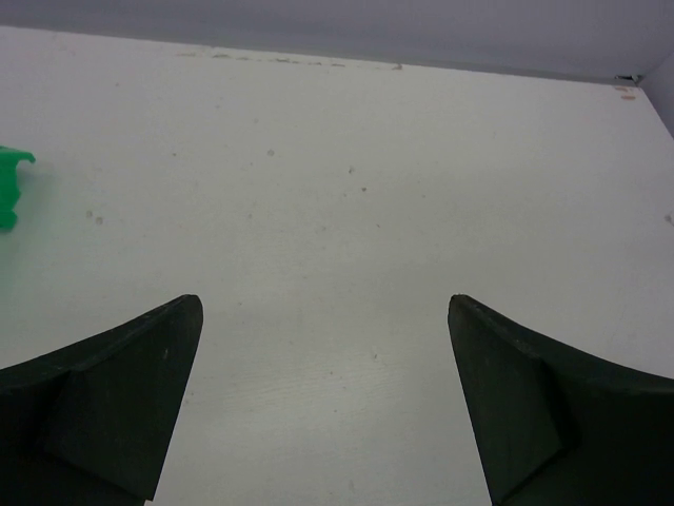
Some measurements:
checking depth order, the spot at pixel (214, 281) or the spot at pixel (27, 424) nearer the camera?
Answer: the spot at pixel (27, 424)
checking depth order, the spot at pixel (235, 103) or the spot at pixel (181, 472) nearer the camera?
Answer: the spot at pixel (181, 472)
checking depth order, the spot at pixel (27, 218) or the spot at pixel (657, 409) nearer the camera?
Answer: the spot at pixel (657, 409)
